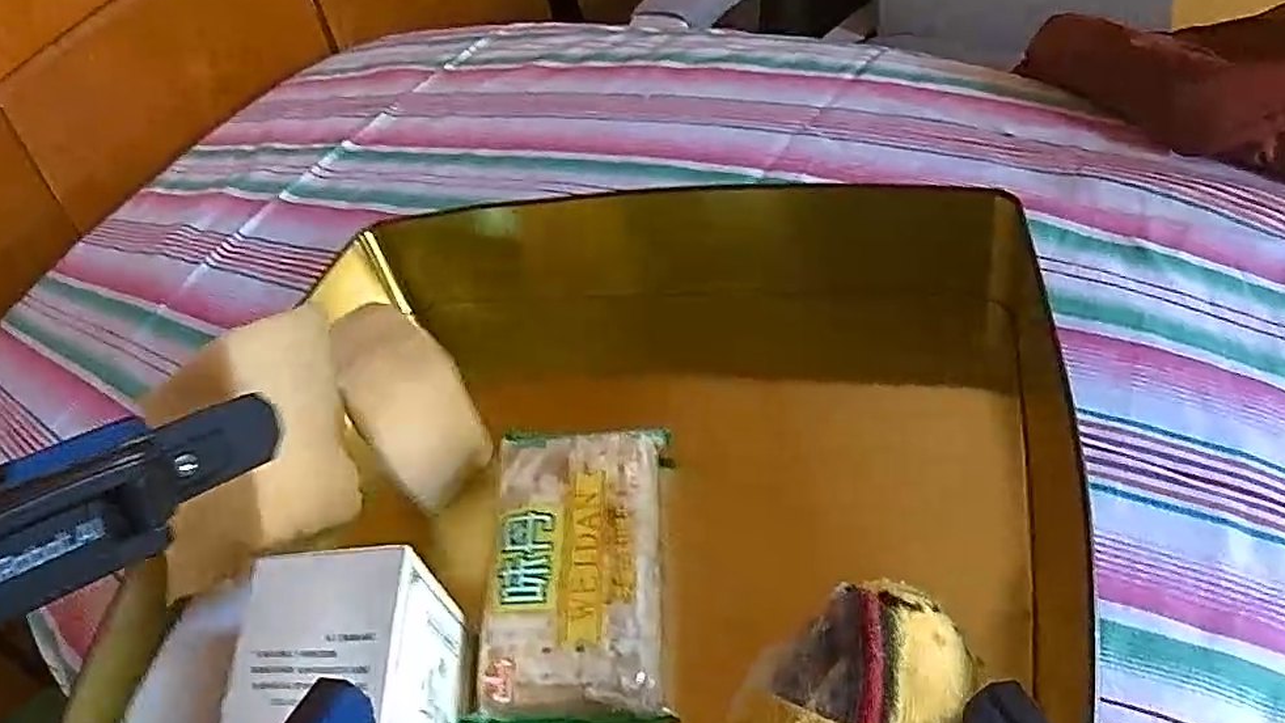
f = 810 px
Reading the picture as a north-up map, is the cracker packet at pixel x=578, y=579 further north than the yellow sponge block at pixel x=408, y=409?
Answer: no
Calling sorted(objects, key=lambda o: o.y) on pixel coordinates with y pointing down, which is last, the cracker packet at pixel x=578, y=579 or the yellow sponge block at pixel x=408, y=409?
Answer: the cracker packet
